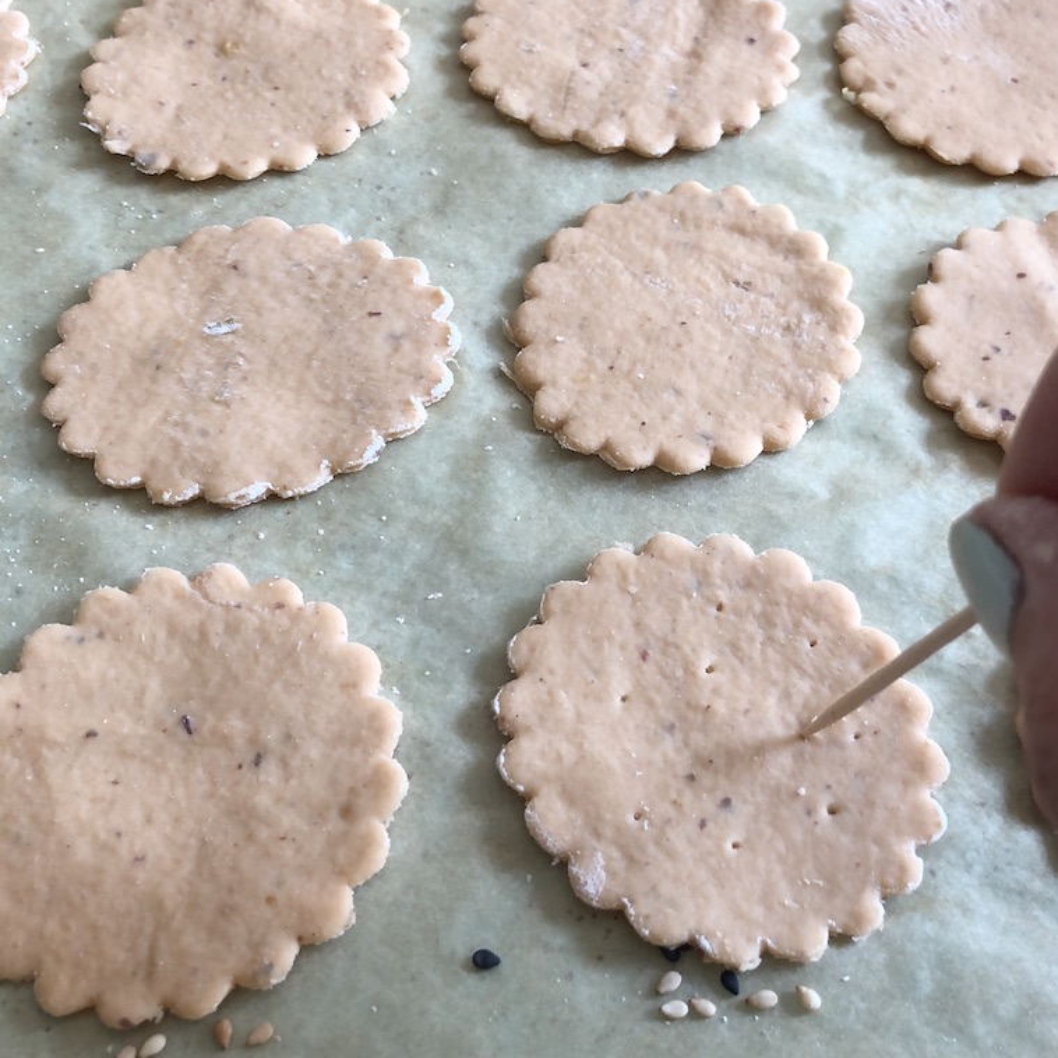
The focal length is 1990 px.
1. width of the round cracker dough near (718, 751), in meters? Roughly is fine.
Approximately 0.06 m.
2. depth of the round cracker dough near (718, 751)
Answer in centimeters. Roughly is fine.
Looks like 25 cm.
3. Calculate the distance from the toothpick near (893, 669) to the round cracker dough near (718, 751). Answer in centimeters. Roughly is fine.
It comes to 3 cm.
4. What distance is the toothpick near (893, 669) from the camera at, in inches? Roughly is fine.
Around 9 in.
